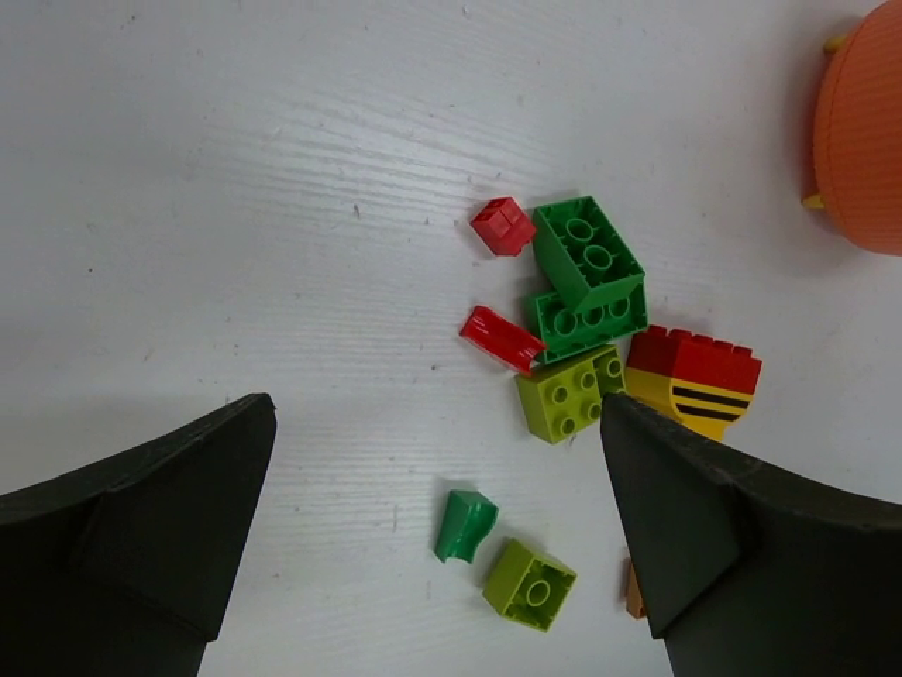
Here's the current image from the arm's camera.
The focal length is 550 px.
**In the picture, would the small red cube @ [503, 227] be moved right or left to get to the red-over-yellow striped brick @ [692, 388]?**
right

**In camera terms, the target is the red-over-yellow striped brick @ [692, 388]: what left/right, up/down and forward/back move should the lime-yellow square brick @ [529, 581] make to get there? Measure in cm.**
right 8.2 cm / up 9.0 cm / forward 1.1 cm

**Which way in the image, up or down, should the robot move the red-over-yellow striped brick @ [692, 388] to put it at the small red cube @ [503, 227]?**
up

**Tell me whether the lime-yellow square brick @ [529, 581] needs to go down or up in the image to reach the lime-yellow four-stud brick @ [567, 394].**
up

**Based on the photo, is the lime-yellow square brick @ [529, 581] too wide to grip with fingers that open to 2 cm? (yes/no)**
yes

